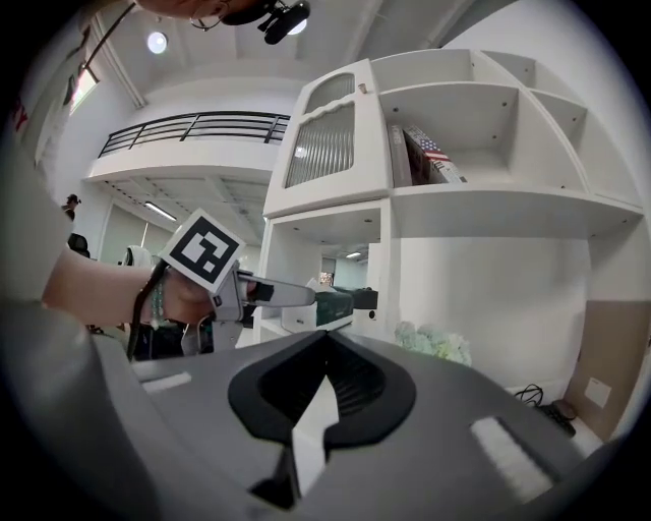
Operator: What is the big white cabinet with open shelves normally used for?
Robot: It is normally used for storing and displaying things such as books.
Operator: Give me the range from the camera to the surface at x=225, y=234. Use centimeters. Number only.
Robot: 14.2
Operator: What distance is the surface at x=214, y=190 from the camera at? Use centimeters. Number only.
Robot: 226.3
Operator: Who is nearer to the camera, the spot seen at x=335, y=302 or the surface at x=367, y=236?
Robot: spot seen at x=335, y=302
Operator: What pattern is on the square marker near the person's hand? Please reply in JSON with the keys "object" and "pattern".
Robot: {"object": "square marker", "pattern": "black and white blocky code"}
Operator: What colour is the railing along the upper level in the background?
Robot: Black
